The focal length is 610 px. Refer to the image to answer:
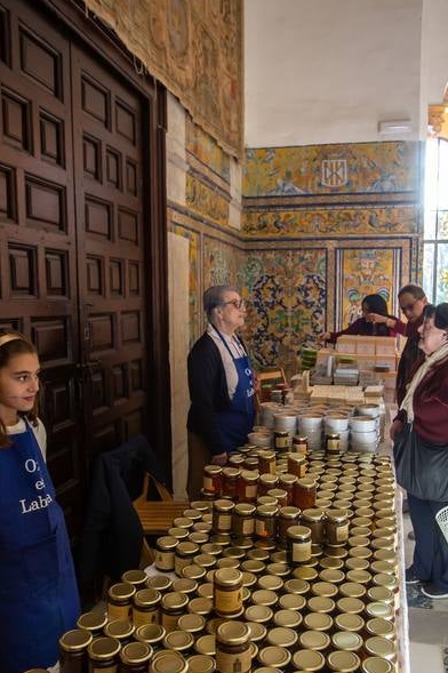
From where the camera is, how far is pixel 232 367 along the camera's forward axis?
158 inches

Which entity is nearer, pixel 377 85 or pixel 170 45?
pixel 170 45

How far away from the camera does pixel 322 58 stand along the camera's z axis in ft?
25.6

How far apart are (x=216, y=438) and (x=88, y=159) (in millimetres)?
1851

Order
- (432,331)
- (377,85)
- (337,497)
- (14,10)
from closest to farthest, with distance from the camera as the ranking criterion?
(337,497)
(14,10)
(432,331)
(377,85)

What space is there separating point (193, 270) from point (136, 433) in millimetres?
1870

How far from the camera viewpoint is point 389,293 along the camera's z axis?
761 cm

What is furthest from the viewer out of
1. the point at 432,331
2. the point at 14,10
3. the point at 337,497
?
the point at 432,331

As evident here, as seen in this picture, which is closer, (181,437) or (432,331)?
(432,331)

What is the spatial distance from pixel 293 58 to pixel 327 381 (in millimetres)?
4770

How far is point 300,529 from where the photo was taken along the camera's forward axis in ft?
6.56

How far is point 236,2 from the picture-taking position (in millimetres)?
6978

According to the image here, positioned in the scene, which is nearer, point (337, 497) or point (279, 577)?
point (279, 577)

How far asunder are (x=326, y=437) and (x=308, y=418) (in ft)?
0.49

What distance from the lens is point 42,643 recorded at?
221cm

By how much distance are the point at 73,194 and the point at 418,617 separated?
3.22 meters

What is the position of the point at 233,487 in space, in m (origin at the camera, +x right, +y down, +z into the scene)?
(0.04, 0.64, 2.51)

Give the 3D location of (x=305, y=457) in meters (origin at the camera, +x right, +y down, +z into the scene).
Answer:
(0.42, 0.63, 3.07)

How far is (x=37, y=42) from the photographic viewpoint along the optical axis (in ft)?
10.6

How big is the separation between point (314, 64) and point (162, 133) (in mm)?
3877

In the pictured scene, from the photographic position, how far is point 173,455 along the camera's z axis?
5.15 meters

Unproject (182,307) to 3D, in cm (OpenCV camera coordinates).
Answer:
(-36, -24, 534)

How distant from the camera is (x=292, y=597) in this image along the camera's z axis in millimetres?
1724
